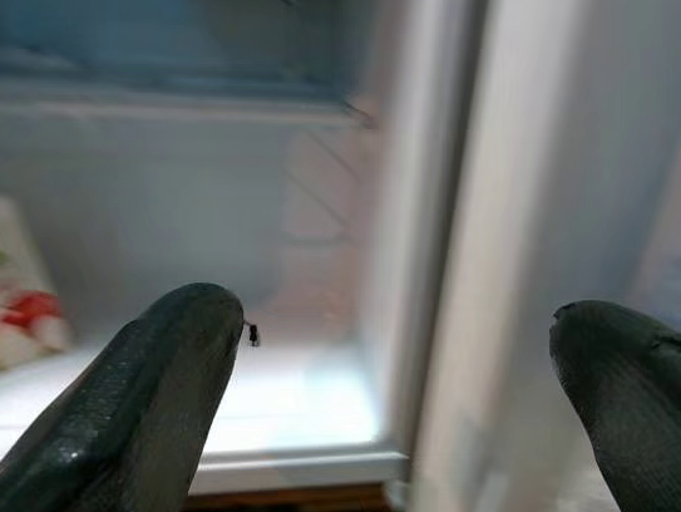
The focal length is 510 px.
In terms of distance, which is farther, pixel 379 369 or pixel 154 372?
pixel 379 369

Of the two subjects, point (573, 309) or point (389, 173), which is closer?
point (573, 309)

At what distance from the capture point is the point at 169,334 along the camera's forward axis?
0.240 feet

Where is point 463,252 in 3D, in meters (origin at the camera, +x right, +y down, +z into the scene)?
(0.059, -0.001, 0.241)

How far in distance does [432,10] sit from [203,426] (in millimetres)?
224

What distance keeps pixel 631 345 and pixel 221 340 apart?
0.219ft

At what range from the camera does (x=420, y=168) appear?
265 millimetres

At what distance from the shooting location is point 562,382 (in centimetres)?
9.8

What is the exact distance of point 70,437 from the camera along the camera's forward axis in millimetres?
57

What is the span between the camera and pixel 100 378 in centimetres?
6.4

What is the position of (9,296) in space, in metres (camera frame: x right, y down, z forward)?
(-0.234, 0.029, 0.365)

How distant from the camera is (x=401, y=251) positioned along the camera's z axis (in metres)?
0.306

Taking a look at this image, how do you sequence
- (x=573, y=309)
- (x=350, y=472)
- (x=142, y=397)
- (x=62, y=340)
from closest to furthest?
(x=142, y=397) → (x=573, y=309) → (x=350, y=472) → (x=62, y=340)

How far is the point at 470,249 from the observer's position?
0.231 m

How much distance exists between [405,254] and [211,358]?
22.0cm

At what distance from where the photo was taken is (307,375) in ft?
1.269

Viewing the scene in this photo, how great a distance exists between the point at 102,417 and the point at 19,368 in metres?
0.380

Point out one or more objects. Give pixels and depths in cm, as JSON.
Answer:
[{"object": "white bottom shelf", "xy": [284, 409], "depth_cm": 35.5}]
